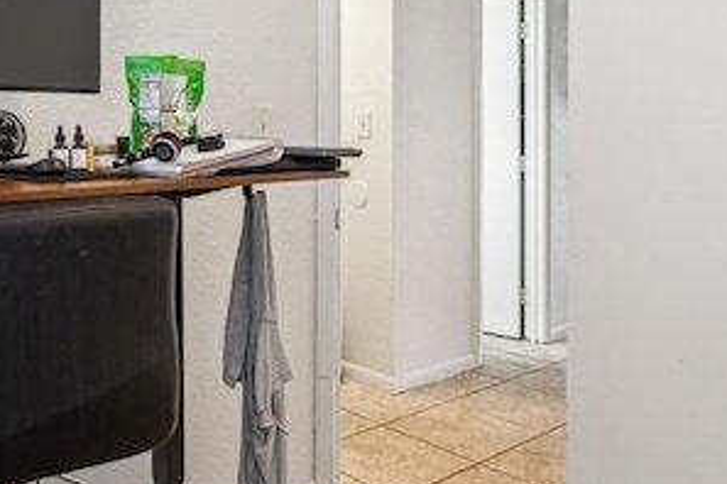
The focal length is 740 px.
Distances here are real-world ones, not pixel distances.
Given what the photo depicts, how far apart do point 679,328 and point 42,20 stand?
1.85 metres

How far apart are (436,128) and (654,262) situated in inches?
67.5

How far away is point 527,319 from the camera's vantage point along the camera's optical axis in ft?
15.5

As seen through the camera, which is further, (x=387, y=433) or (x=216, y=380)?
(x=387, y=433)

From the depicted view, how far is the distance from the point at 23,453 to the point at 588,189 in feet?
6.04

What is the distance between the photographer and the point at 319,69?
97.2 inches

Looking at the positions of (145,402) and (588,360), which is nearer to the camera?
(145,402)

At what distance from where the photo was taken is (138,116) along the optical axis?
156cm

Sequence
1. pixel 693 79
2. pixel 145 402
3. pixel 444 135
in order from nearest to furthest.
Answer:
pixel 145 402 < pixel 693 79 < pixel 444 135

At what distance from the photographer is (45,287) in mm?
953

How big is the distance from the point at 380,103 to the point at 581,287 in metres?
1.51

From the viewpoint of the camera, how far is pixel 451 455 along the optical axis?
3114 millimetres

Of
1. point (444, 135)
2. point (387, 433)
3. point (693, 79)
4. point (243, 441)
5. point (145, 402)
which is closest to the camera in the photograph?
point (145, 402)

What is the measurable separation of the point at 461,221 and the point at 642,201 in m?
1.77

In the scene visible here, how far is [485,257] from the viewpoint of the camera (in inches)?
184

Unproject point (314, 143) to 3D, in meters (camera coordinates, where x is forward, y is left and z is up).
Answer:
(2.46, 0.17, 0.33)

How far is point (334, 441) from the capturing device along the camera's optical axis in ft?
8.68

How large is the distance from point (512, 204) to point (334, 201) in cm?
221

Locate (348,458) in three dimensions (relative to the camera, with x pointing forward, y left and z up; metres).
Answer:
(3.02, 0.08, -0.81)

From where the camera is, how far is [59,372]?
1.00m

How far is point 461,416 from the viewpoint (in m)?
3.52

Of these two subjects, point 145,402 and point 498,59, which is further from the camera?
point 498,59

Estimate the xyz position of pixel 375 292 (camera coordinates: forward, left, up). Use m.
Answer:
(3.74, -0.03, -0.23)
